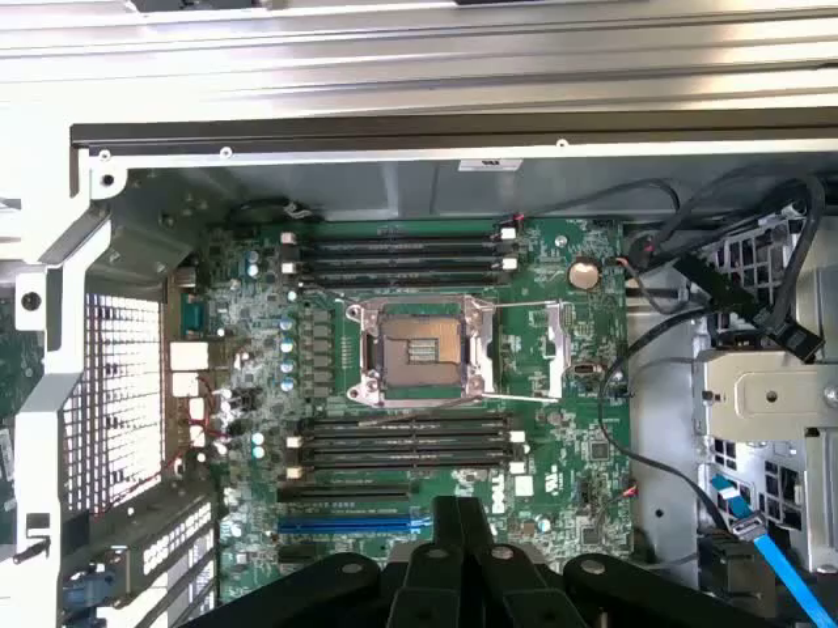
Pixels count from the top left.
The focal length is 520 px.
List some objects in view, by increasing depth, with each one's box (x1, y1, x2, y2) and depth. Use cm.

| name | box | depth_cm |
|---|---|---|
| silver metal bracket | [14, 221, 111, 625] | 20.5 |
| black cable | [767, 175, 826, 328] | 24.5 |
| blue cable | [711, 475, 838, 628] | 25.5 |
| black cable | [522, 178, 681, 218] | 26.6 |
| silver metal bracket | [694, 351, 838, 442] | 27.5 |
| black cable | [597, 307, 728, 530] | 30.0 |
| silver metal bracket | [546, 302, 571, 399] | 30.7 |
| black cable | [224, 196, 313, 226] | 32.6 |
| green computer motherboard | [182, 218, 631, 602] | 35.3 |
| silver metal bracket | [346, 296, 495, 408] | 35.4 |

